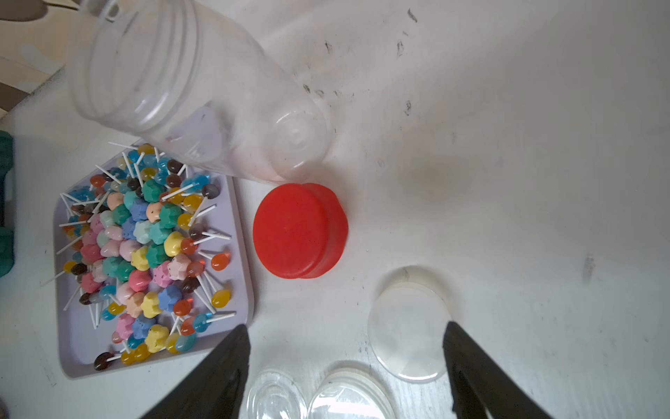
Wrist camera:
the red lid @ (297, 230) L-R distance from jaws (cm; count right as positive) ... -3
